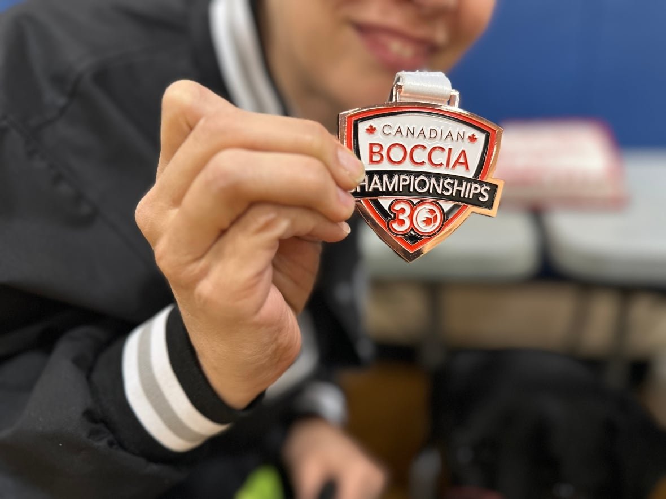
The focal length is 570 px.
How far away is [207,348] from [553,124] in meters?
1.16

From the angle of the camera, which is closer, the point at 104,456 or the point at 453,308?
the point at 104,456

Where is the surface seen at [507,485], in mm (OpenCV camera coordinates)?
(275, 372, 904)

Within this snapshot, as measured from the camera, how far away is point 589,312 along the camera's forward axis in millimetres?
1495

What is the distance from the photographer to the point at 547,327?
1510 mm

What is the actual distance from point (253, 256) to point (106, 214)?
0.84 feet

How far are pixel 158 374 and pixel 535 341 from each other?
1331mm

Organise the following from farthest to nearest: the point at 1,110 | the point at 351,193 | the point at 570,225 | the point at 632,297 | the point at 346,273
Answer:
the point at 632,297
the point at 570,225
the point at 346,273
the point at 1,110
the point at 351,193

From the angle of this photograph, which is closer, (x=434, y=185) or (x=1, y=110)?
(x=434, y=185)

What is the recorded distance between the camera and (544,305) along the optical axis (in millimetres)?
1510

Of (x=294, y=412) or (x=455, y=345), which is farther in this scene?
(x=455, y=345)

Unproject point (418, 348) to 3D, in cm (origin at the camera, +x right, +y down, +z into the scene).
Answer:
(24, 28, 161)

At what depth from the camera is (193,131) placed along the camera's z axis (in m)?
0.28

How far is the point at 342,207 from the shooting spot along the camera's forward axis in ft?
0.96

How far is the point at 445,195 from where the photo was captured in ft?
1.06

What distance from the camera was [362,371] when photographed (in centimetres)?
154

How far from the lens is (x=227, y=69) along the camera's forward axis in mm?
595

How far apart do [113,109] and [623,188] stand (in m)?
0.92

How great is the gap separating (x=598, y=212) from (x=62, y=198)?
0.92 m

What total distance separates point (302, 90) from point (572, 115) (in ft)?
3.18

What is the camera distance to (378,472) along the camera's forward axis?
714 mm

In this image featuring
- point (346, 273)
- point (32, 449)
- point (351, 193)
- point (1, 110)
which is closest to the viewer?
point (351, 193)

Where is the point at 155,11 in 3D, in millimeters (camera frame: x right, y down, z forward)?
(-192, -257, 621)
